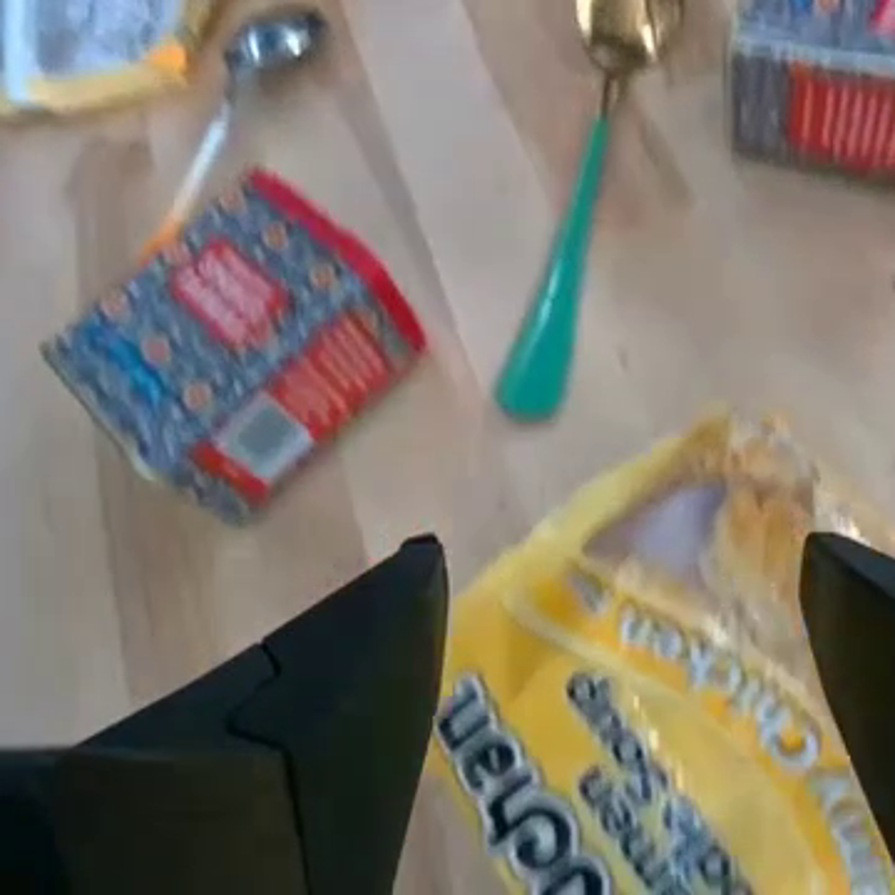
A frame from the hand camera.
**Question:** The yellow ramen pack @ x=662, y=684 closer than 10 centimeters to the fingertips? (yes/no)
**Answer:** yes

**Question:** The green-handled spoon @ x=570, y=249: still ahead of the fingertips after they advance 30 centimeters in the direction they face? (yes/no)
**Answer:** no

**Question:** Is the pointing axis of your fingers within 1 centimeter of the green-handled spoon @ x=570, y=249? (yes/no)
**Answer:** no

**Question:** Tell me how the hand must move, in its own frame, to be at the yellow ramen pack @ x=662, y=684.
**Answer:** 0.9 centimeters right, then 4.8 centimeters down, then 4.1 centimeters forward

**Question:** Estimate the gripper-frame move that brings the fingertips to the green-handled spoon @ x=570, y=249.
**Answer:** 0.9 centimeters left, then 2.2 centimeters up, then 16.9 centimeters forward

